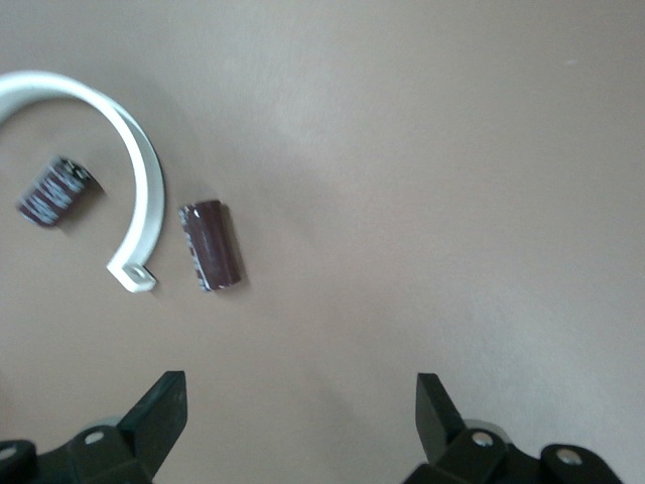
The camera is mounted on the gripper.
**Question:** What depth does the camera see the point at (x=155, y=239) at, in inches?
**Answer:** 12in

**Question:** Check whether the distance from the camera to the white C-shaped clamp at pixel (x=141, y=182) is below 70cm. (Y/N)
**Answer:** Y

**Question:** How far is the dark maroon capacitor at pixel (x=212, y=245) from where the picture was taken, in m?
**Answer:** 0.27m

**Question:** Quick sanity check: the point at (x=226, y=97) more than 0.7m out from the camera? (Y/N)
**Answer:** N

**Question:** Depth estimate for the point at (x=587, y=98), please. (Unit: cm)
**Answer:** 26cm

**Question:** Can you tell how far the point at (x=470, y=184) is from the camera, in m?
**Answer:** 0.28m

